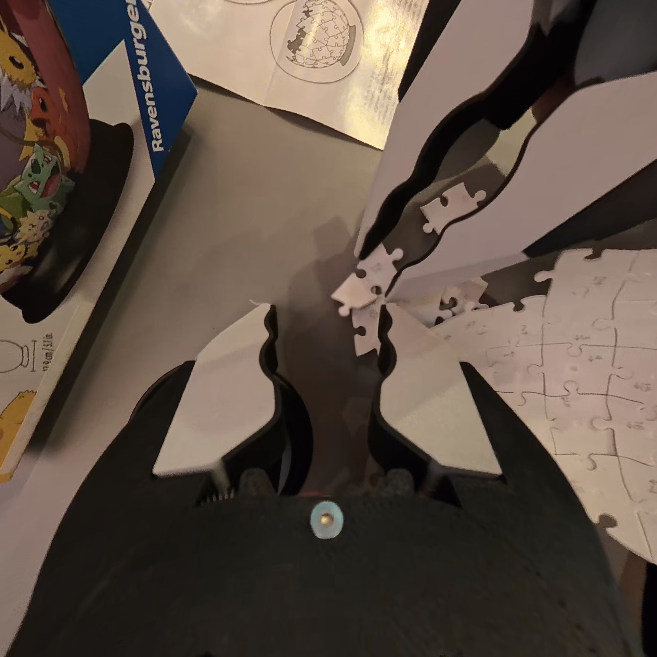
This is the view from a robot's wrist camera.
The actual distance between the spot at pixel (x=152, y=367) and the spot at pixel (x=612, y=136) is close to 0.182 meters.
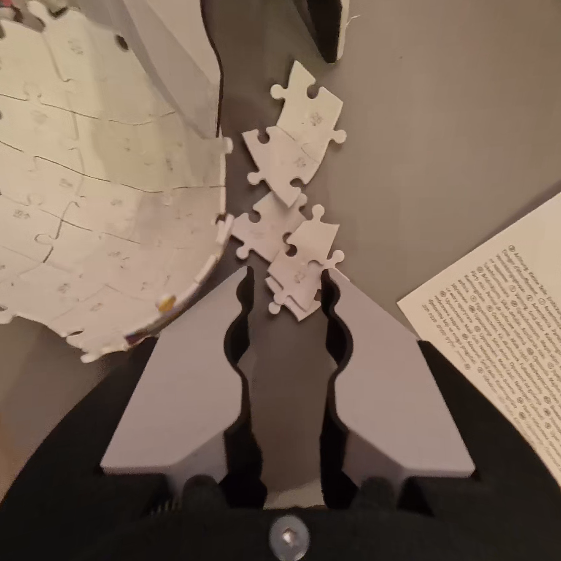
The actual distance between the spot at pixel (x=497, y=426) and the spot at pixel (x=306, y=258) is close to 0.104 meters.
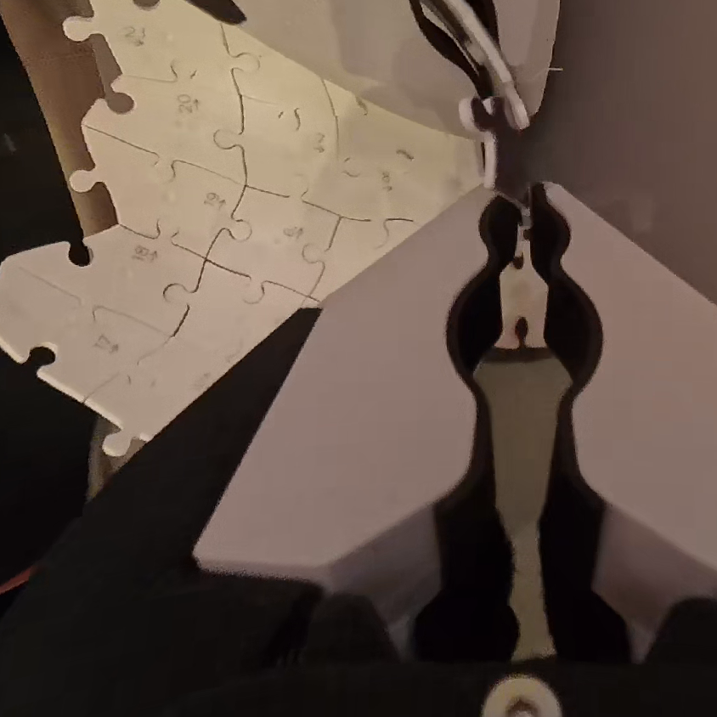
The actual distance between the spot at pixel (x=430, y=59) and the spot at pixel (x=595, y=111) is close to 0.049 meters.
